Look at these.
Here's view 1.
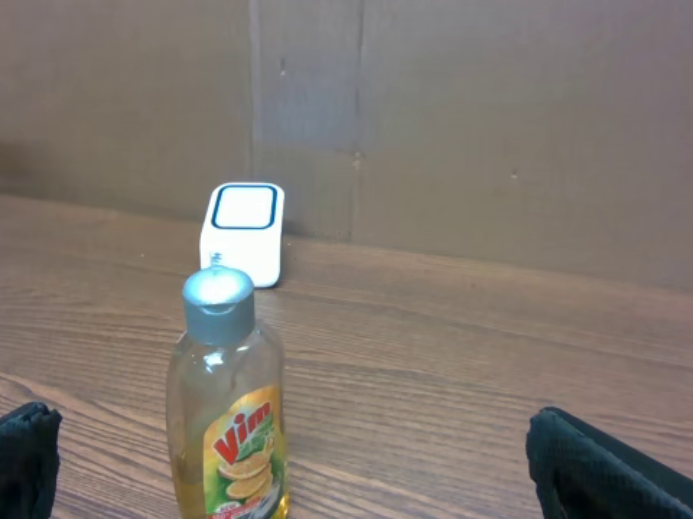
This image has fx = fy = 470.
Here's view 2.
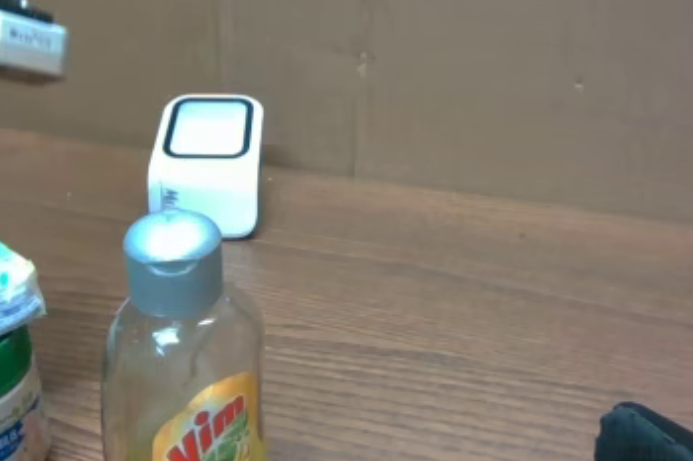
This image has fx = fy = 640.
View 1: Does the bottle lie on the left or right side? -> left
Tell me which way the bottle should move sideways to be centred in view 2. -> right
